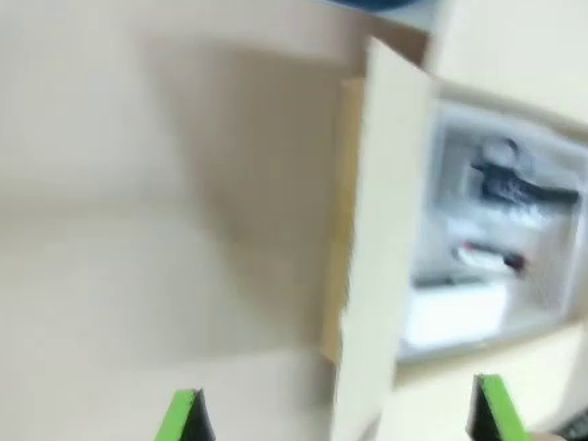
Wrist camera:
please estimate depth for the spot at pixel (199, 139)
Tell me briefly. Roughly 35 cm.
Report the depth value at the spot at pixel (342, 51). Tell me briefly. 39 cm.
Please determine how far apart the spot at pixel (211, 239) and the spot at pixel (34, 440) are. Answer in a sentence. My estimate is 22 cm.
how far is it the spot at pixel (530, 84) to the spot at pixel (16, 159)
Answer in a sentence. It comes to 40 cm.
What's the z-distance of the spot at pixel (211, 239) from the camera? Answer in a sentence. The depth is 37 cm.
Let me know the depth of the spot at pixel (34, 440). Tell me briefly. Roughly 32 cm from the viewpoint.
